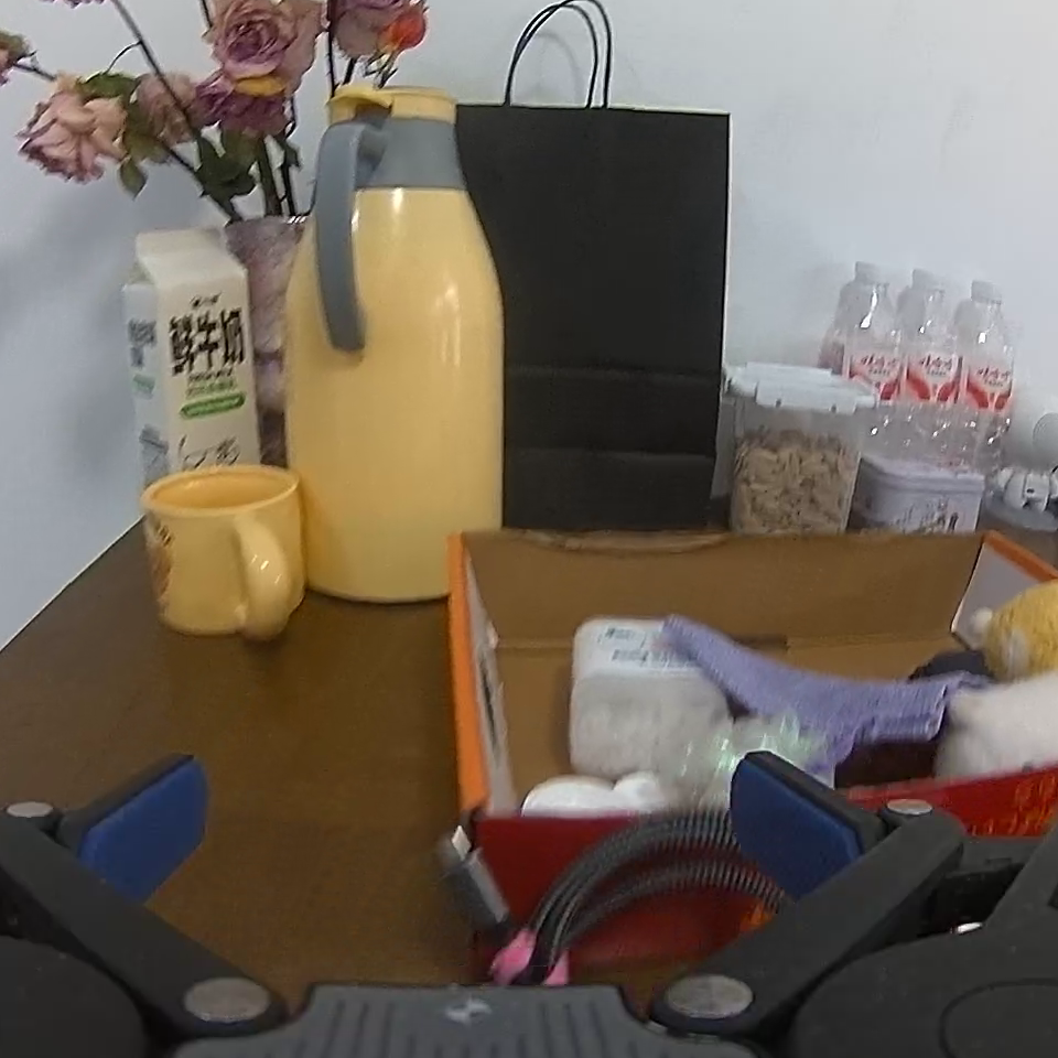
Question: In a left-right mirrored copy of the photo, which side of the yellow jug seen at 395,373 is the cereal jar seen at 788,463 on, right or left?
Answer: left

Question: Consider two claims. First: the white pack seen at 632,692 is farther from the lens than the cereal jar seen at 788,463. Second: the cereal jar seen at 788,463 is farther from the lens than the white pack seen at 632,692. Which one is correct, the first claim or the second claim?
Answer: the second claim

Question: If the image were flipped only top to bottom, which side of the yellow mug seen at 222,546 would the white pack seen at 632,692 be on, right or left?
Answer: right

Question: Which side of the white pack seen at 632,692, left or right in the image, would need padding to protect it from a sideways knock against the yellow jug seen at 395,373?
Answer: left

